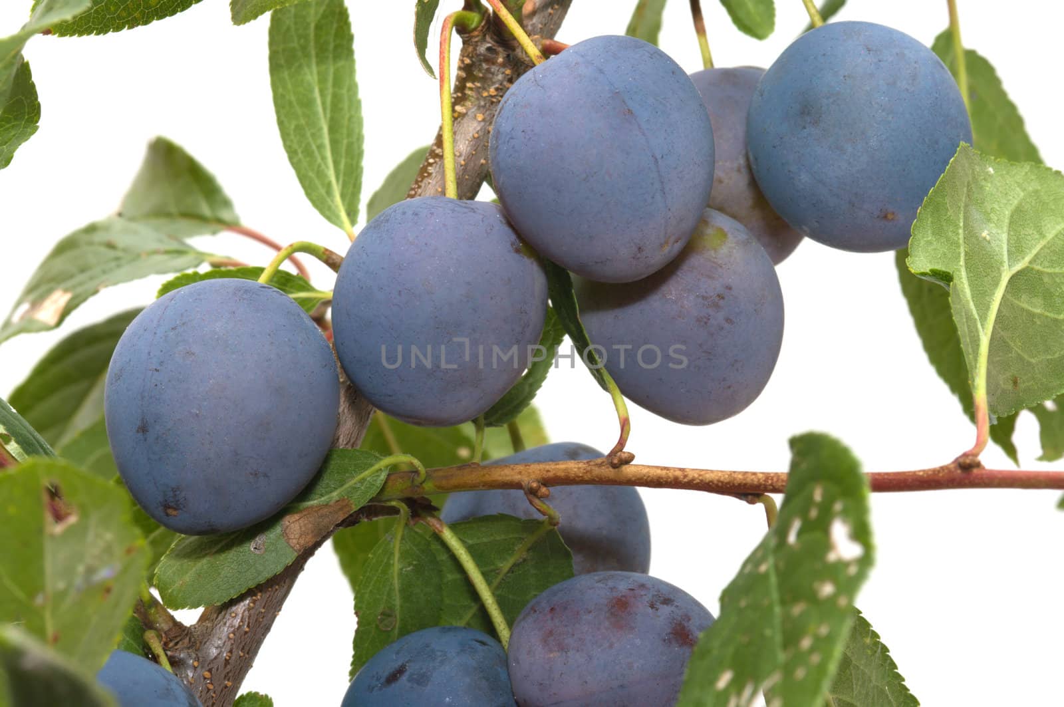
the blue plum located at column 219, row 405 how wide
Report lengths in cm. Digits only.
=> 3.2
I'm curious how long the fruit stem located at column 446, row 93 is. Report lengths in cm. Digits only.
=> 2.8
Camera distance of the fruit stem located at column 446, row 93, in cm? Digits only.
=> 24.0
